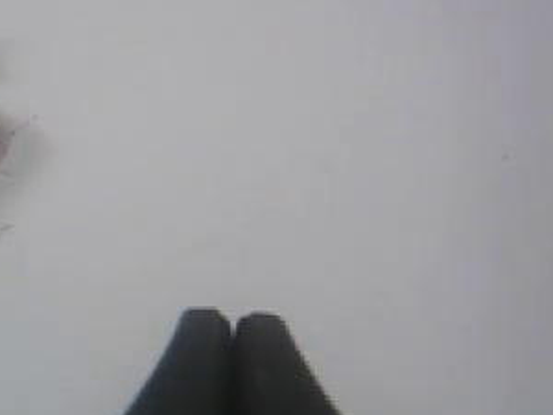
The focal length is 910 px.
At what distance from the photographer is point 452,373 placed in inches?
12.92

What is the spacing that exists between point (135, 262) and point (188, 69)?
13.6 centimetres

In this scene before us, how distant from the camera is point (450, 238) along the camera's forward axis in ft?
1.244

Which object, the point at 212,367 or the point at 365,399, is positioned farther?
the point at 365,399

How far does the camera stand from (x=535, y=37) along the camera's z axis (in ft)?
1.676

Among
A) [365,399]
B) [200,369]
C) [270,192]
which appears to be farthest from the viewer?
[270,192]

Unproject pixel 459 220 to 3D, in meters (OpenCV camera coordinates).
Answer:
(0.077, 0.005, 0.389)

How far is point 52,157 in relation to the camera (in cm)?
39.0

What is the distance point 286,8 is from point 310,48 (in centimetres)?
4.3

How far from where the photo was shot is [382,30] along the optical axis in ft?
1.641

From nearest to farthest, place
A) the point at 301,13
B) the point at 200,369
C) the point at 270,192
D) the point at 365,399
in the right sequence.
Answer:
1. the point at 200,369
2. the point at 365,399
3. the point at 270,192
4. the point at 301,13

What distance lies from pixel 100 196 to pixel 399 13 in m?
0.228

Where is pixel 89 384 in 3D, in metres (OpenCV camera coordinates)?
(-0.062, 0.058, 0.305)

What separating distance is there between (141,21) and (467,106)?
6.96 inches

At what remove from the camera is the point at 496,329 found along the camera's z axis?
1.134 feet

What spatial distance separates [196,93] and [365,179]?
9.6cm

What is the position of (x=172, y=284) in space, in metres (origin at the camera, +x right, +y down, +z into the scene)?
(-0.039, 0.029, 0.343)

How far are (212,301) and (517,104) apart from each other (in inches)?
14.93

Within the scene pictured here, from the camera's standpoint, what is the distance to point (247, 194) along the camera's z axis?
385 millimetres

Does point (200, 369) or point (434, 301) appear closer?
point (200, 369)

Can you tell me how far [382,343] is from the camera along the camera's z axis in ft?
1.096

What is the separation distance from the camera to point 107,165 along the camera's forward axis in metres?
0.390

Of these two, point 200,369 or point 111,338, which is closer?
point 200,369
